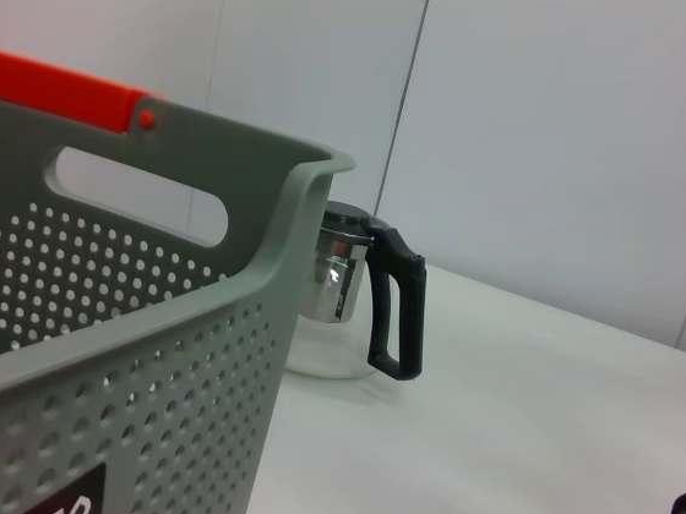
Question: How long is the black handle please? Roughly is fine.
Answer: 108 mm.

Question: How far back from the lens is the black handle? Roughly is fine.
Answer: 528 mm.

